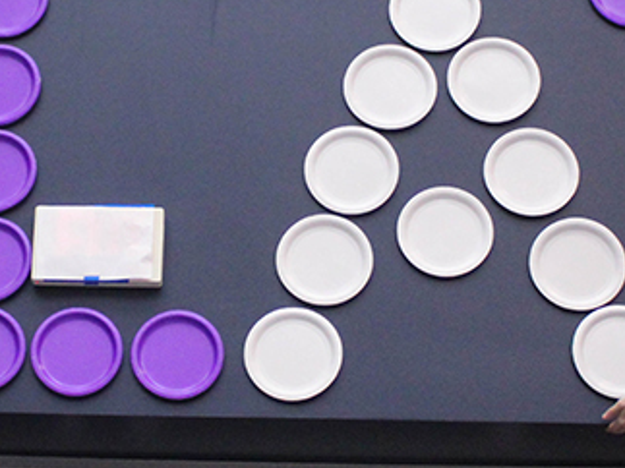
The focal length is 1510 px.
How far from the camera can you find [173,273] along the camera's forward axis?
3.16 metres

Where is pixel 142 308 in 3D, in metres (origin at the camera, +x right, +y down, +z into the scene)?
(-0.35, 0.16, 3.13)

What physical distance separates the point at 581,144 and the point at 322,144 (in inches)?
21.5

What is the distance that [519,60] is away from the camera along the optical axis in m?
3.31

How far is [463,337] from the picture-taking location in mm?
3134

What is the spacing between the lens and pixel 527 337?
313cm

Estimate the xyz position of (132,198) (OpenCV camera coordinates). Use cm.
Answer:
(-38, -8, 319)

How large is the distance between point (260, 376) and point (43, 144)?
0.69m

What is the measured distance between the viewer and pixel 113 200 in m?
3.19

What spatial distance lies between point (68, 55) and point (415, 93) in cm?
76

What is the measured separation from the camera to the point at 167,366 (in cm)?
310

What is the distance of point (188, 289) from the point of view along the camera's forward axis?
3.15 m

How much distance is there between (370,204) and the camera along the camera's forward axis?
321cm

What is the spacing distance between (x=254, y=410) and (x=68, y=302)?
17.7 inches

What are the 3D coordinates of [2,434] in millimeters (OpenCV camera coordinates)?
(-674, 437, 3252)

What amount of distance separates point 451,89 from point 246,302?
643mm

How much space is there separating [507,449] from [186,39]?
1.13 metres

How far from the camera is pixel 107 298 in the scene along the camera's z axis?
3.14 meters
